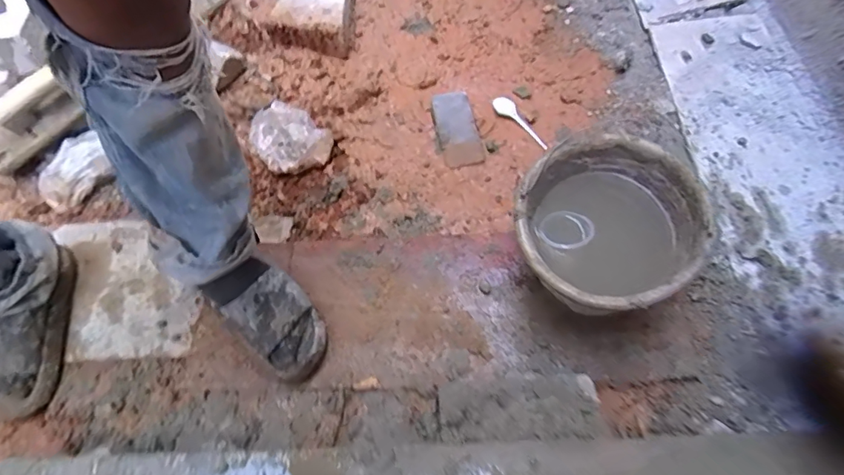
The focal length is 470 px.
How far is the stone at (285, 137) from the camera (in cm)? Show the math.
Opposite edges: (248, 138), (333, 138)
Real size across the view ≈ 16.4 cm
Apparent size = 333 − 248 = 85 px
Distance from the camera = focal length × real size ÷ apparent size = 470 × 16.4 ÷ 85 = 90.7 cm
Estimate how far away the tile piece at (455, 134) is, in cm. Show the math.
Opposite edges: (444, 93), (468, 165)
Real size across the view ≈ 14.9 cm
Apparent size = √((468 − 444)² + (165 − 93)²) = 76 px
Distance from the camera = focal length × real size ÷ apparent size = 470 × 14.9 ÷ 76 = 92.1 cm
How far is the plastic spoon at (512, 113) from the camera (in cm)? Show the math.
Opposite edges: (491, 103), (548, 146)
Real size across the view ≈ 14.1 cm
Apparent size = √((548 − 491)² + (146 − 103)²) = 71 px
Distance from the camera = focal length × real size ÷ apparent size = 470 × 14.1 ÷ 71 = 93.3 cm
